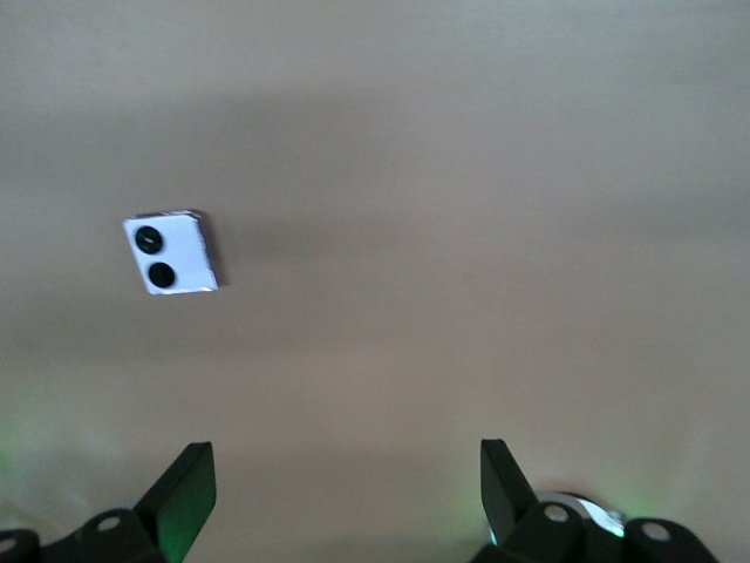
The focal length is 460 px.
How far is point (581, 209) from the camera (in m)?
0.429
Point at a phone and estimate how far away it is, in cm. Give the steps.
Position in the image: (171, 253)
Edge pixels: (163, 213), (179, 294)
Size in pixels = sqrt((179 - 163)^2 + (294 - 213)^2) = 83 px
Actual size ≈ 8.7 cm
Distance = focal length * actual size / size in pixels = 460 * 8.7 / 83 = 48.2 cm
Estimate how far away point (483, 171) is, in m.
0.417
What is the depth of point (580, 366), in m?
0.516
